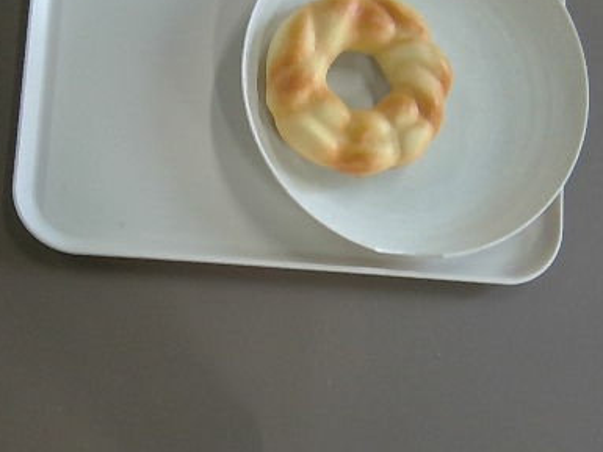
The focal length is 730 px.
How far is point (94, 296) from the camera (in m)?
0.386
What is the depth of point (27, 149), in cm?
38.0
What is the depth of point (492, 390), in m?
0.416
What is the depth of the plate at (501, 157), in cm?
42.1
